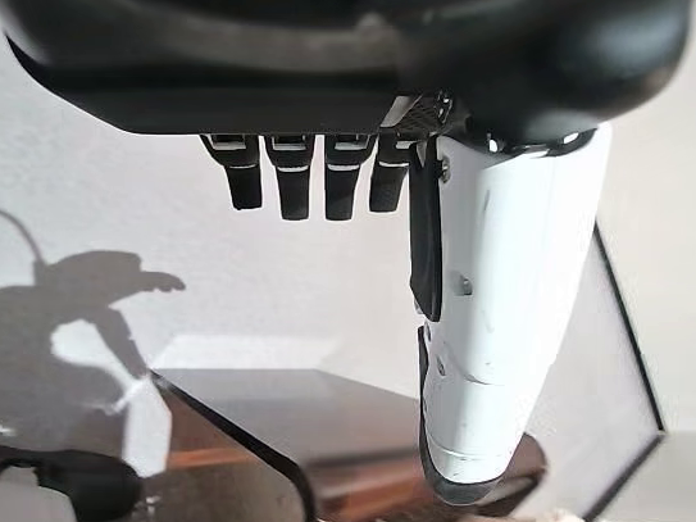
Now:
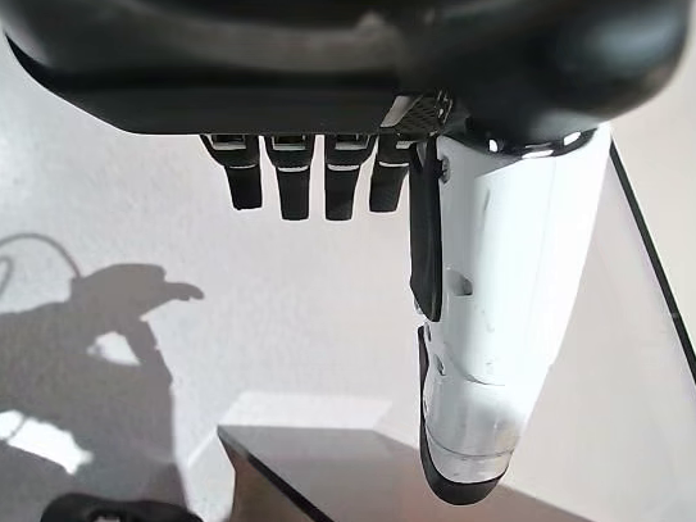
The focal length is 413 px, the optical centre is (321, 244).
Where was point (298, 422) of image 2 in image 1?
[238, 364]
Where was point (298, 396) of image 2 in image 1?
[238, 339]
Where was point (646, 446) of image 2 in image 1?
[584, 381]
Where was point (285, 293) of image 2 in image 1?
[222, 234]
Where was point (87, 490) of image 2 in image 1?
[0, 441]
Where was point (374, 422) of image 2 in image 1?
[318, 362]
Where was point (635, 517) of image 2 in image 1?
[572, 445]
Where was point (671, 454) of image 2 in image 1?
[606, 388]
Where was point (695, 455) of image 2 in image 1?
[628, 389]
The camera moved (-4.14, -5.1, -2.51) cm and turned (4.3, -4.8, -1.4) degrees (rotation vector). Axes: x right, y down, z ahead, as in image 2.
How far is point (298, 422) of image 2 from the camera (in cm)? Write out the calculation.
Same point in image 1: (238, 364)
Lens distortion: small
Without the rotation = (238, 364) rotated by (-4.3, 4.8, 1.4) degrees = (269, 395)
Parallax in x = 269 − 298 = -29 px
Pixels from centre = 269 − 321 = -52 px
Depth = (focal length × move right − pixels from centre × move ahead) ÷ parallax = (413 × (-4.14) − (-52) × (-2.51)) ÷ (-29) = (-1709.82 − 130.52) ÷ (-29) = -1840.34 ÷ (-29) = 63.5 cm
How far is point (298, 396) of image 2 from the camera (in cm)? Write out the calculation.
Same point in image 1: (238, 339)
Lens distortion: small
Without the rotation = (238, 339) rotated by (-4.3, 4.8, 1.4) degrees = (270, 369)
Parallax in x = 270 − 298 = -28 px
Pixels from centre = 270 − 321 = -51 px
Depth = (focal length × move right − pixels from centre × move ahead) ÷ parallax = (413 × (-4.14) − (-51) × (-2.51)) ÷ (-28) = (-1709.82 − 128.01) ÷ (-28) = -1837.83 ÷ (-28) = 65.6 cm
